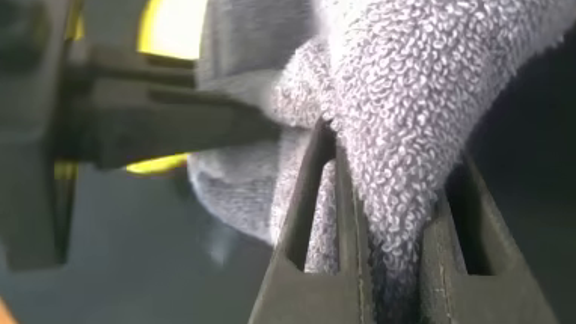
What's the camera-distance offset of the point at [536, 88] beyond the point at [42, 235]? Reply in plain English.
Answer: The point at [536, 88] is 6.1 cm farther back.
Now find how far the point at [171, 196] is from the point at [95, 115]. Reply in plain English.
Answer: Roughly 21.7 cm in a straight line.
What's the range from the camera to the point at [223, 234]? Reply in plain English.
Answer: 33.9 cm or so.
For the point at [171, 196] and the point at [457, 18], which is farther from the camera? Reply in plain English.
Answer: The point at [171, 196] is the more distant one.
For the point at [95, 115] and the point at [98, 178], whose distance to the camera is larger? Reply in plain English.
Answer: Farther: the point at [98, 178]
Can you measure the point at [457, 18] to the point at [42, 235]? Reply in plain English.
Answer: It comes to 13.6 cm.
